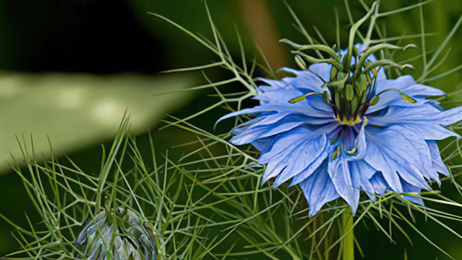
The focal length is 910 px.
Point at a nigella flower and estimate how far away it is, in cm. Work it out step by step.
Position in the image: (348, 129)
Endpoints: (221, 119), (457, 136)
Apparent span = √((457 - 221)² + (136 - 119)²) = 237 px
Real span ≈ 4.2 cm
Distance = focal length × real span / apparent span = 910 × 4.2 / 237 = 16.1 cm
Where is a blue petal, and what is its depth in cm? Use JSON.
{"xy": [344, 181], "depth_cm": 15.1}
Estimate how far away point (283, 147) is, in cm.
15.8
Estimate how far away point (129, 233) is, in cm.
15.9
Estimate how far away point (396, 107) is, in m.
0.167
